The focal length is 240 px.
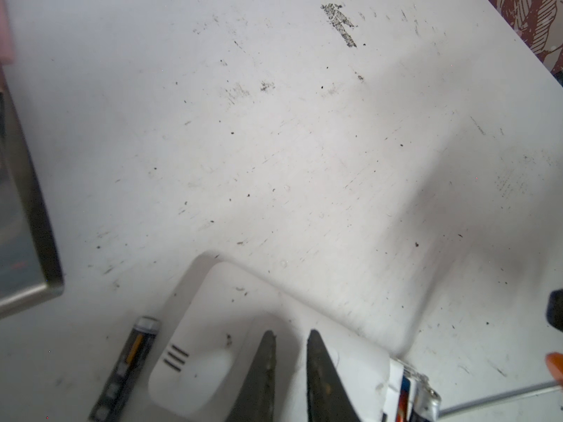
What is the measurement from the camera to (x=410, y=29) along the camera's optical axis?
0.767ft

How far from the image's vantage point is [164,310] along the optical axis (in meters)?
0.107

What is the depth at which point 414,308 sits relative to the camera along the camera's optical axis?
0.464 ft

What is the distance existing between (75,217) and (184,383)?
81mm

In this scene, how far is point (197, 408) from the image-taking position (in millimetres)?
89

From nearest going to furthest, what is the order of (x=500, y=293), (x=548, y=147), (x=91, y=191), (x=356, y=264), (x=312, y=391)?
(x=312, y=391) → (x=91, y=191) → (x=356, y=264) → (x=500, y=293) → (x=548, y=147)

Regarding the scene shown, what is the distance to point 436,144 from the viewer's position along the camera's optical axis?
0.193 metres

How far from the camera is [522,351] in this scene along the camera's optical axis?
15.6cm

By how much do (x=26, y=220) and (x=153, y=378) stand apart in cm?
7.2

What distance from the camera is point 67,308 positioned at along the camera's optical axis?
9.8cm

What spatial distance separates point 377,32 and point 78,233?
0.874 ft

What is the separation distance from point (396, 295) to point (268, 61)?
6.59 inches

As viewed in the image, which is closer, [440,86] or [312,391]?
[312,391]

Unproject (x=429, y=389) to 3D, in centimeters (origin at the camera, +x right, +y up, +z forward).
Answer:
(7.3, -8.2, 11.6)

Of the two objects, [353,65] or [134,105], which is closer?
[134,105]

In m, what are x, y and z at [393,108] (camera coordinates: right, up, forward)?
(0.092, 0.079, 0.190)

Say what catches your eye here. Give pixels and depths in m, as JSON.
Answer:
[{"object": "counter", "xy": [318, 146], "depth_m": 0.156}]

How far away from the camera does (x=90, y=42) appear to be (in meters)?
0.133
